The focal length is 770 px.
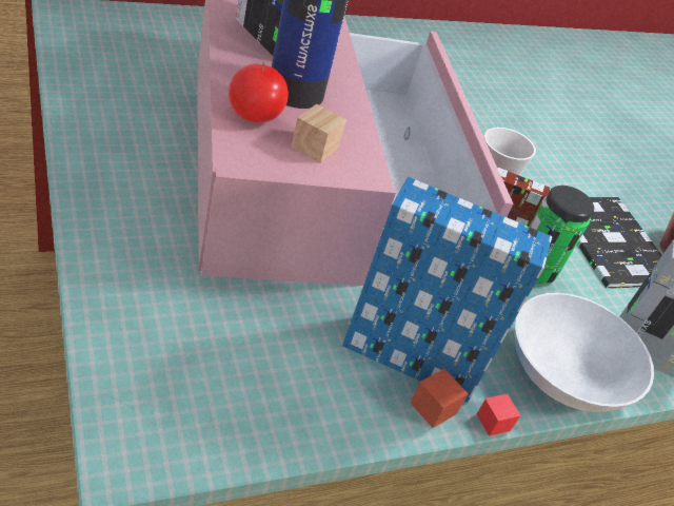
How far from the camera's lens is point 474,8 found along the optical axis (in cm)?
166.8

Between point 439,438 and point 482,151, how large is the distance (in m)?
0.405

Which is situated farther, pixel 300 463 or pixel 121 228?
pixel 121 228

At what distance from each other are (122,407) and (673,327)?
67.6cm

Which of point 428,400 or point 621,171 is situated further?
point 621,171

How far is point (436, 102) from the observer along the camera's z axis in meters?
1.217

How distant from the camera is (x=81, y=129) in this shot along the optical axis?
1121 millimetres

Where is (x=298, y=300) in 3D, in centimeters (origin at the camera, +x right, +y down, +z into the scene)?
(-4.8, 6.0, 97.0)

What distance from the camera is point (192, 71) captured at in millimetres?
1298

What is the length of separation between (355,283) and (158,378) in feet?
0.965

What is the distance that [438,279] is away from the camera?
81.7cm

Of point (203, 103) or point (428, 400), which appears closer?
point (428, 400)

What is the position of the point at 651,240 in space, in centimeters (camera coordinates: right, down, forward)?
(49.8, -1.9, 122.1)

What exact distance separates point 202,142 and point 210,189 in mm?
193

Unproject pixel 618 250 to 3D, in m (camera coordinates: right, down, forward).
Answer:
(0.433, -0.004, 1.184)

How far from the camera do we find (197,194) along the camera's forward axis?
107.4 cm

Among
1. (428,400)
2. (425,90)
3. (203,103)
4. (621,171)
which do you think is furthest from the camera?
(621,171)

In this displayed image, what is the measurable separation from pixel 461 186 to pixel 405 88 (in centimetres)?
32.4

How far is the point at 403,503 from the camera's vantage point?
1.514 m

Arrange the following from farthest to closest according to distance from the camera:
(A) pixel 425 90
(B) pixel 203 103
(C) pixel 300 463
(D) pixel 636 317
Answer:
(A) pixel 425 90
(B) pixel 203 103
(D) pixel 636 317
(C) pixel 300 463

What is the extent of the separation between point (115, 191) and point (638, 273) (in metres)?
0.767

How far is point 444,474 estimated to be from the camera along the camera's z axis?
158.2cm

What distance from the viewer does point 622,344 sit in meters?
0.989
